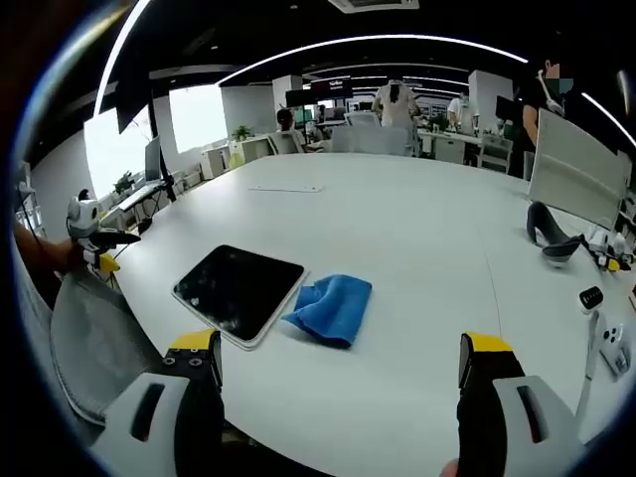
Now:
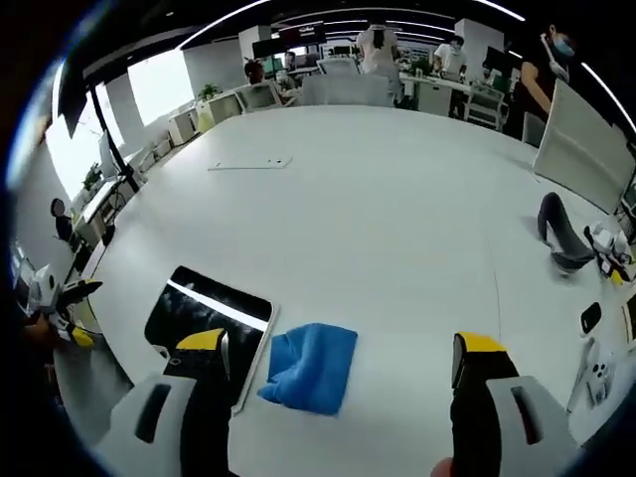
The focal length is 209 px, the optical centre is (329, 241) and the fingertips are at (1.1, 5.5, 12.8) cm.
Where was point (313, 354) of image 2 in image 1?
[335, 294]
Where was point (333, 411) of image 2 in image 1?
[348, 340]
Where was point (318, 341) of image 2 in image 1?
[340, 284]
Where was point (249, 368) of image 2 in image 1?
[276, 308]
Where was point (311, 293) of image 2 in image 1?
[335, 264]
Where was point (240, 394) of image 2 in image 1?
[262, 328]
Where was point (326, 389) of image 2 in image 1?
[344, 321]
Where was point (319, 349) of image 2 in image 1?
[340, 290]
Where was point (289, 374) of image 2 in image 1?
[314, 305]
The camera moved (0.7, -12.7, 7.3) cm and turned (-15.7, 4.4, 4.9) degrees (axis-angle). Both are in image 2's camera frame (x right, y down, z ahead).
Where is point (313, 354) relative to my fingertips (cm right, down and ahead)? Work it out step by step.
Match in image 1: (335, 294)
Lens distortion: too large to triangulate
Estimated depth ≈ 19.6 cm
Right of the camera ≈ -1.7 cm
Down from the camera ≈ 11.8 cm
From the fingertips = (right, down, depth) − fingertips = (-1.7, 11.8, 19.6) − (1.1, 5.5, 12.8) = (-2.8, 6.3, 6.8) cm
Between the fingers? no
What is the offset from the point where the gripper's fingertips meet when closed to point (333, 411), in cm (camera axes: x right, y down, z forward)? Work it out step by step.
Match in image 1: (348, 340)
Lens distortion: too large to triangulate
Estimated depth ≈ 16.2 cm
Right of the camera ≈ 0.4 cm
Down from the camera ≈ 17.5 cm
From the fingertips = (right, down, depth) − fingertips = (0.4, 17.5, 16.2) − (1.1, 5.5, 12.8) = (-0.7, 12.0, 3.4) cm
Between the fingers? no
